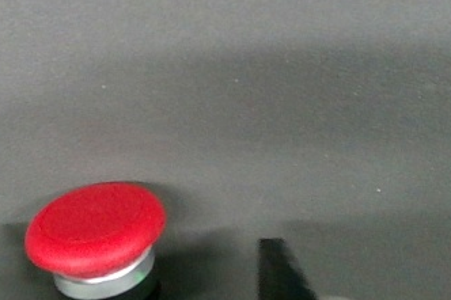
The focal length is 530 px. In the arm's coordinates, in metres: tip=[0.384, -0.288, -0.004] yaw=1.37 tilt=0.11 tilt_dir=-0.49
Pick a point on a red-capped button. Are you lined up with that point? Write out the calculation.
Red-capped button: pixel (98, 269)
Spot straight below the gripper: (116, 278)
Offset right in the picture: about -0.001 m
Offset up in the picture: about 0.020 m
Picture right, in the arm's axes = (cos(yaw), sin(yaw)) = (cos(1.37), sin(1.37)) = (0.199, 0.980)
Picture up, in the arm's axes = (-sin(yaw), cos(yaw)) = (-0.980, 0.199)
Move = offset right * picture right + offset up * picture up = -0.001 * (0.199, 0.980) + 0.020 * (-0.980, 0.199) = (-0.020, 0.003) m
Goal = tip + move = (0.384, -0.288) + (-0.020, 0.003) = (0.364, -0.285) m
Distance to move = sqrt((-0.020)^2 + 0.003^2) = 0.02022 m
Lined up (within 0.02 m)? 0.02022 >= 0.02, so no
